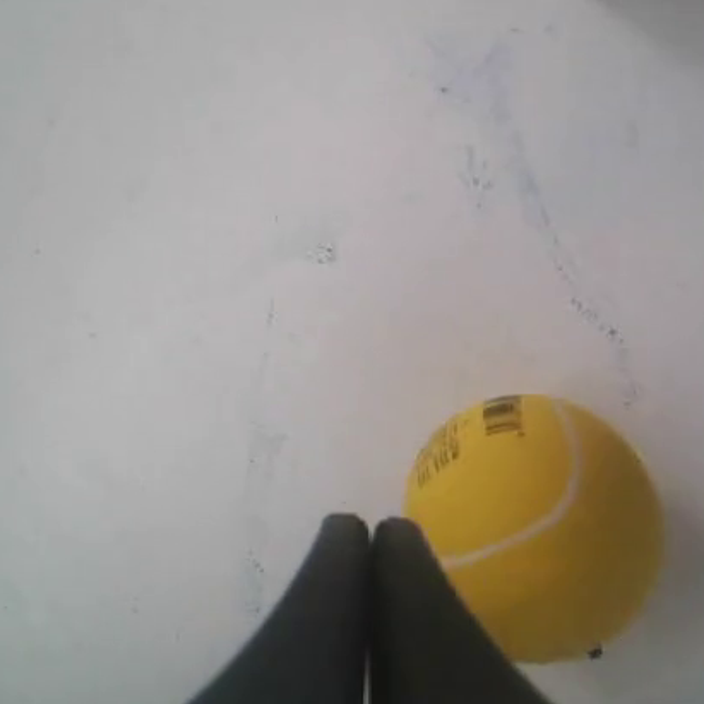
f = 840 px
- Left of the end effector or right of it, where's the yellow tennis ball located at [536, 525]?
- right
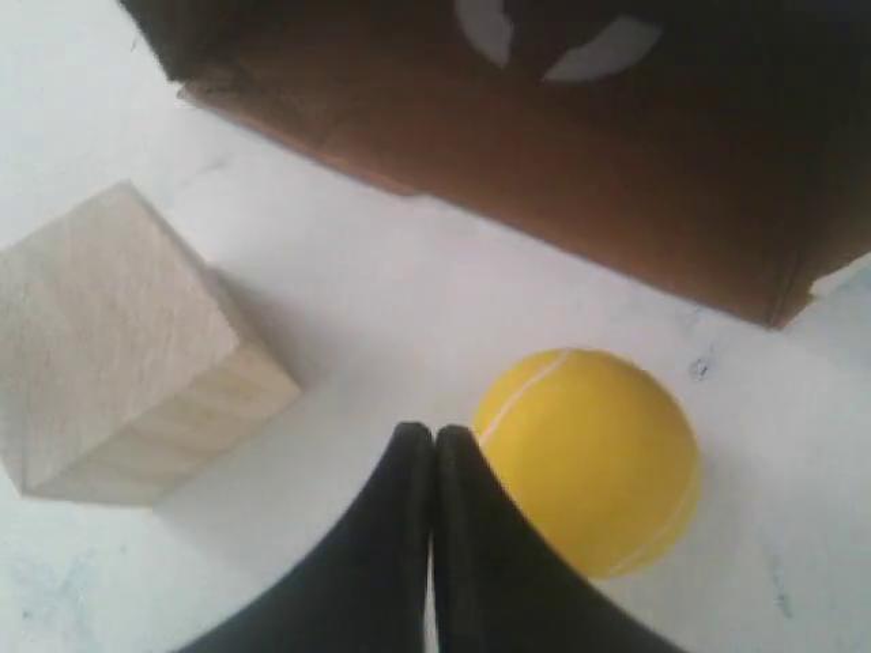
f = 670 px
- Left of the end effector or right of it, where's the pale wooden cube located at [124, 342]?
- left
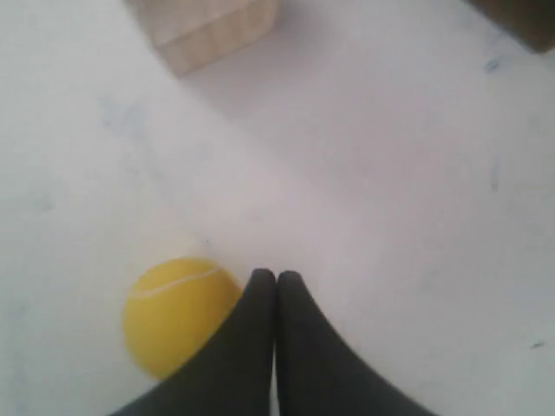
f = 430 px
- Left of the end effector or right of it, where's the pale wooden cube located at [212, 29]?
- left
